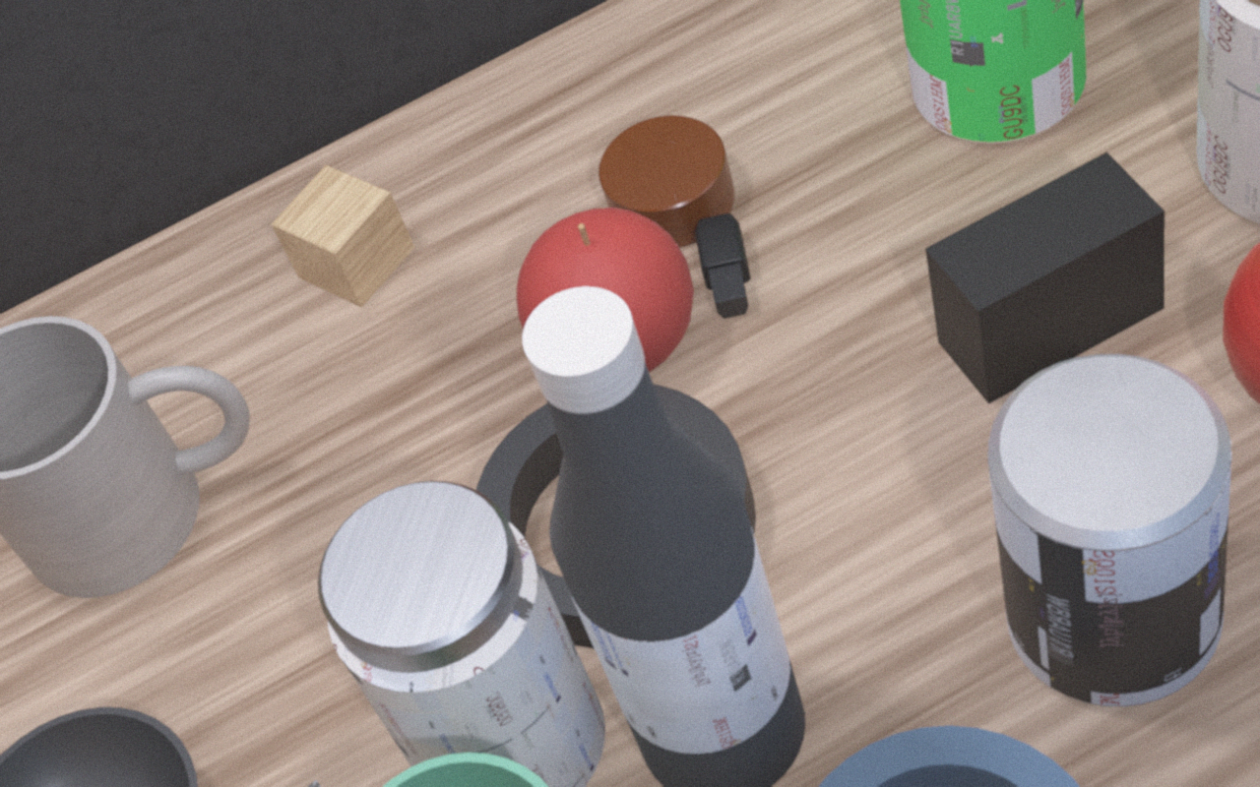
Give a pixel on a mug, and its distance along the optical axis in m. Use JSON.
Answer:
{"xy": [110, 471], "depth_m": 0.775}

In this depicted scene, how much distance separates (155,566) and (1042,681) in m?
0.351

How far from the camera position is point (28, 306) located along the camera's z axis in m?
0.926

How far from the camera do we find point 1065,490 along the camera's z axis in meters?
0.629

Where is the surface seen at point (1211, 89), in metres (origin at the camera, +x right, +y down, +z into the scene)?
(0.220, -0.115, 0.776)

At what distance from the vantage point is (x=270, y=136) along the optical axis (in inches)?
48.34

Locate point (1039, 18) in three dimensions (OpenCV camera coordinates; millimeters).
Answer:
(162, -148, 808)

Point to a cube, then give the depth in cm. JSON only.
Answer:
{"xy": [344, 235], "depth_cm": 85.9}

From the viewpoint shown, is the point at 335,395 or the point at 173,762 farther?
the point at 335,395

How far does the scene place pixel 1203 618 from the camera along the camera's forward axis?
0.671 metres

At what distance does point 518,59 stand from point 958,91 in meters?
0.221

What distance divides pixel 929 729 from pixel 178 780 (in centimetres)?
27.2

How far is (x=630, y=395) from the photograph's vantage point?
556 millimetres

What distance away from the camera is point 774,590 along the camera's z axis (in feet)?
2.488

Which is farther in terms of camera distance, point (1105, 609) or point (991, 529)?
point (991, 529)

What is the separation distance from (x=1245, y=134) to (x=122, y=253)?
491mm

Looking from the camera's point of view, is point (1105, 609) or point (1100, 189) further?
point (1100, 189)

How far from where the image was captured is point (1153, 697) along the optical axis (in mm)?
695

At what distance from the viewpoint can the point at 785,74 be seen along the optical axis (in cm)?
91.5
